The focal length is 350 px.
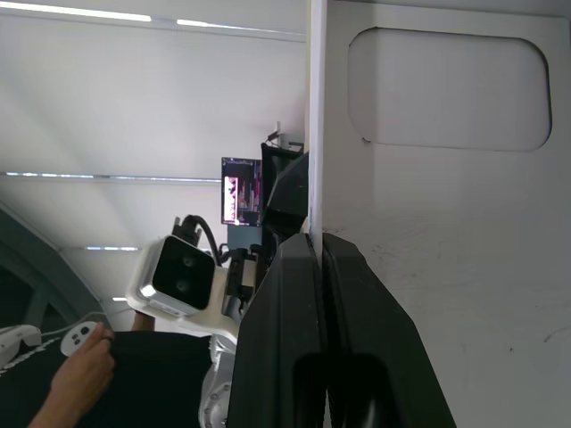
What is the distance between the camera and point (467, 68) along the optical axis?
134mm

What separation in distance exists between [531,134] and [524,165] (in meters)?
0.01

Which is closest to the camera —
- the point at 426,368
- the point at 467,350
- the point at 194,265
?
the point at 426,368

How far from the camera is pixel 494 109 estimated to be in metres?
0.13

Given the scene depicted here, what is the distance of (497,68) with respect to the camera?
0.14 metres

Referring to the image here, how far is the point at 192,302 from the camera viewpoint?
205mm

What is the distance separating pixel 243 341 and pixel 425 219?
3.24 inches

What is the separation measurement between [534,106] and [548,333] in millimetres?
85

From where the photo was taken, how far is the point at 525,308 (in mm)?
119

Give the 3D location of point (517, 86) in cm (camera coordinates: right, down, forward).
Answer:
(9.2, -4.9, 13.6)

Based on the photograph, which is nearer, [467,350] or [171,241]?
[467,350]

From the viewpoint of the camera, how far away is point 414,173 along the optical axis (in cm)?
12.4

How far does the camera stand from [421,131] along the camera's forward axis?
12.8 centimetres

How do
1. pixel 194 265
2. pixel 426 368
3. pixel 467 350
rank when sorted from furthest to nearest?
pixel 194 265
pixel 467 350
pixel 426 368

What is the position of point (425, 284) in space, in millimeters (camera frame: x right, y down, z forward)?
(48, 24, 116)

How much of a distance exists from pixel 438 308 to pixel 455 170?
0.162 feet

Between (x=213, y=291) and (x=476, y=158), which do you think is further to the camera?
(x=213, y=291)

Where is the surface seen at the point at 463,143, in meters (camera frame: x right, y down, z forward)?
(0.067, -0.026, 0.129)

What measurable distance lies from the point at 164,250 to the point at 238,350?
163 millimetres

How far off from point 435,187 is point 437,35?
0.199 feet

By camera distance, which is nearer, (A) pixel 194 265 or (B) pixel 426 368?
(B) pixel 426 368

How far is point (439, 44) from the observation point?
0.13 m

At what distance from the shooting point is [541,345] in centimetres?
11.7
